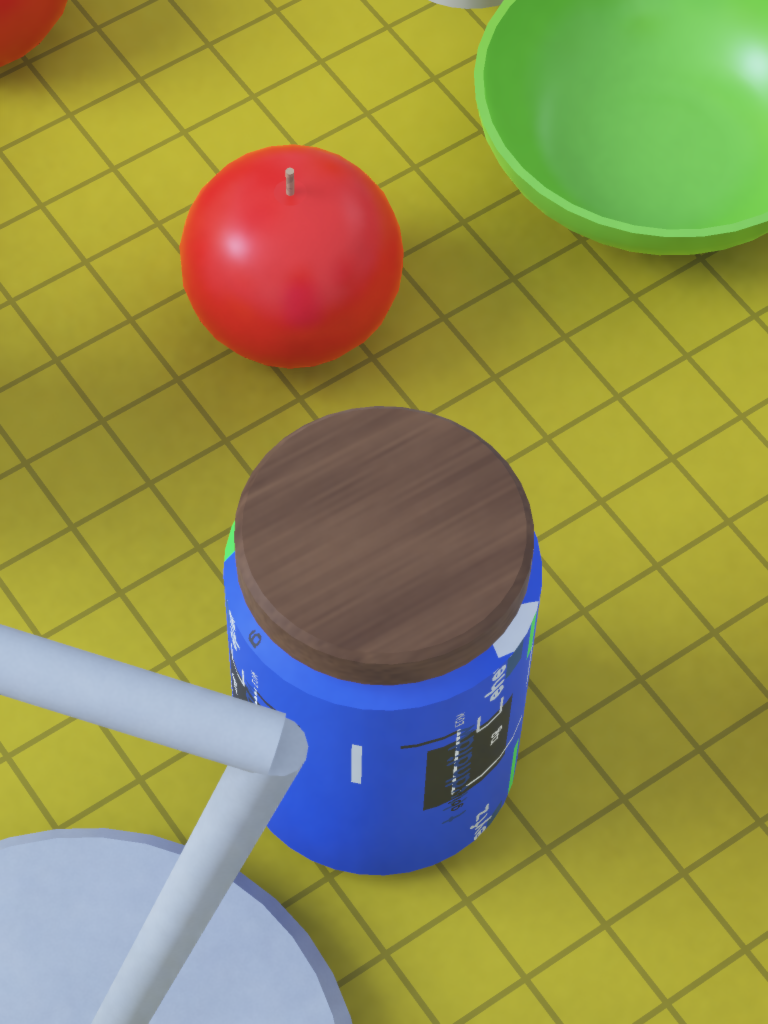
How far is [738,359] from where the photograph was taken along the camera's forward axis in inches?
31.98

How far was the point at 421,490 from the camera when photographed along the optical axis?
635 mm

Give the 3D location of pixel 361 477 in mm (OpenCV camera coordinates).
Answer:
(-6, -9, 637)

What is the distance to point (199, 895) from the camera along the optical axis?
0.515 metres

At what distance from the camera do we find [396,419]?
25.42 inches

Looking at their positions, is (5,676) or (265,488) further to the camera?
(265,488)

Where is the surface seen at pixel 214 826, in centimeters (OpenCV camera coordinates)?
(-3.2, 6.0, 48.7)

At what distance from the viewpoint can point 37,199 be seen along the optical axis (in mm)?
840

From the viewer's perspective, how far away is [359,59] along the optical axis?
874 mm

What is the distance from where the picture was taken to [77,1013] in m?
0.678

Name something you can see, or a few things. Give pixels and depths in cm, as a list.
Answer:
- jar (386, 631): 61.4 cm

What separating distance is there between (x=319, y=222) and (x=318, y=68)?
129mm

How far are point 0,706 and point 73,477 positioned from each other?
0.263 ft

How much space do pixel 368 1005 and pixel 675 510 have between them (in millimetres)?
184

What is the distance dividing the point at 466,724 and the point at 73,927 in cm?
12.8

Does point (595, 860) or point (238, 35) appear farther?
point (238, 35)

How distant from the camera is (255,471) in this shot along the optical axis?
0.638 m
